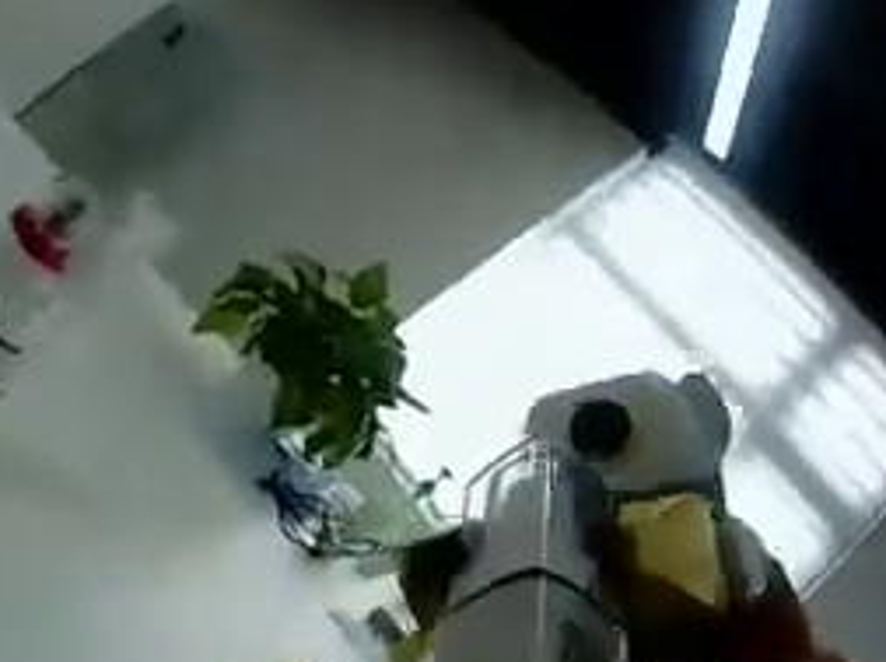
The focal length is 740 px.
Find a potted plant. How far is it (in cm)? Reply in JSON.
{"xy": [306, 320], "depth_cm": 116.0}
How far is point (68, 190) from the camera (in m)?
0.357
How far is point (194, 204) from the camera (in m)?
2.995
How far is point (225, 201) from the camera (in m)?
3.000
